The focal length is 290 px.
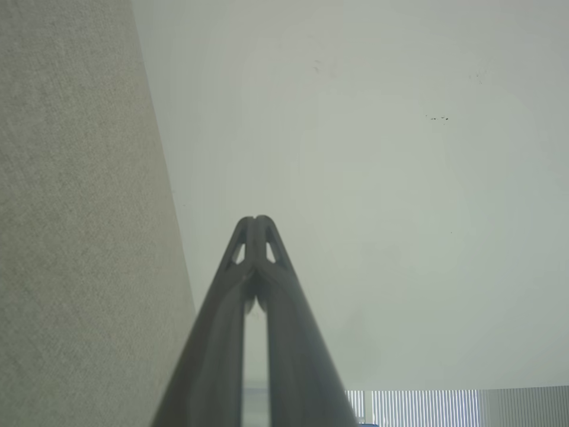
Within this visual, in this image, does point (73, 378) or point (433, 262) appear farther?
point (433, 262)

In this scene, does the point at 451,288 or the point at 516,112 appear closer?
the point at 516,112

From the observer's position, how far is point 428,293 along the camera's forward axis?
744 millimetres

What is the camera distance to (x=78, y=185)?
190 mm

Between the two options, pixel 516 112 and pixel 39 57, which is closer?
pixel 39 57

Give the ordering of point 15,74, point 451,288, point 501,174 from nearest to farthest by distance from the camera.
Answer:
point 15,74 → point 501,174 → point 451,288

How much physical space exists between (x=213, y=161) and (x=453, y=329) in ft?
2.46

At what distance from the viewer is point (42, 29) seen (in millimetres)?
153

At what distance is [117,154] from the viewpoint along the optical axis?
0.24 meters

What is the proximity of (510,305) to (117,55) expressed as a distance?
0.97m

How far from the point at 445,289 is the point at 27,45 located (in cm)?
85.0

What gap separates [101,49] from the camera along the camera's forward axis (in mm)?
211

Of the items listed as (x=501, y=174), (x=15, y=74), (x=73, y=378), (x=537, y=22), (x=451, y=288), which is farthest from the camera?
(x=451, y=288)

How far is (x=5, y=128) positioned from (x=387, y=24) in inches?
21.72

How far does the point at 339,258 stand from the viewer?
0.70 m

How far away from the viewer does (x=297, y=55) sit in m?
0.51

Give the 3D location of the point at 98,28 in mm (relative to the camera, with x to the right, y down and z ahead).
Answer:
(-145, -145, 208)

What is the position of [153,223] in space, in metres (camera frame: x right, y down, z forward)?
(-0.149, 0.011, 0.319)

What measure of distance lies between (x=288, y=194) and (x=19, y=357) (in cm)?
51.8

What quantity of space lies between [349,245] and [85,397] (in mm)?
568

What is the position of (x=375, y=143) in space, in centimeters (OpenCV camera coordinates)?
(18.0, -14.1, 58.6)

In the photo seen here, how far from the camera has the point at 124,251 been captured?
10.03 inches

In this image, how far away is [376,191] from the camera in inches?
24.65
